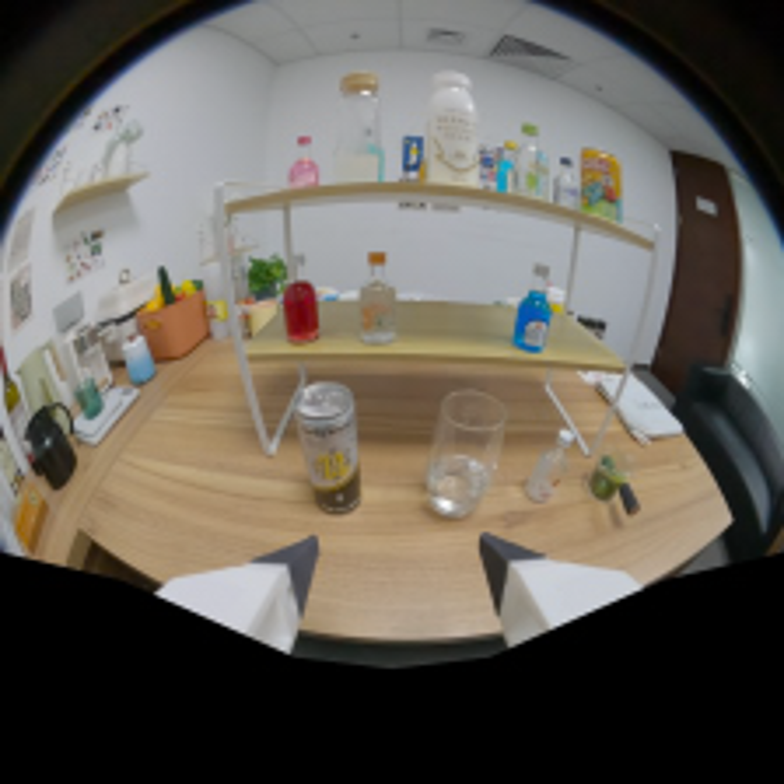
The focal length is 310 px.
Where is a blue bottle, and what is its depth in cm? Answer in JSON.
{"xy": [533, 327], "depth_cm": 30.4}
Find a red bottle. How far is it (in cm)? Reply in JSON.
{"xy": [299, 309], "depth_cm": 30.7}
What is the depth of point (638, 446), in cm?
40.5
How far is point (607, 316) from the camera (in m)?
2.050
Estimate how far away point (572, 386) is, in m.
0.566
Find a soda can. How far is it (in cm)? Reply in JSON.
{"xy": [323, 411], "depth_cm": 25.6}
